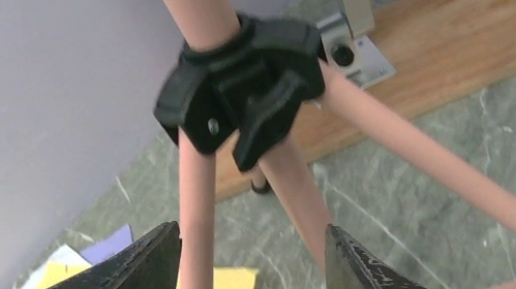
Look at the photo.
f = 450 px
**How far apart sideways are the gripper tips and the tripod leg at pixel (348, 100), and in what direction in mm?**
Should be 34 mm to the right.

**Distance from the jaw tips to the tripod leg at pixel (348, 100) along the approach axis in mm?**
Approx. 41 mm.

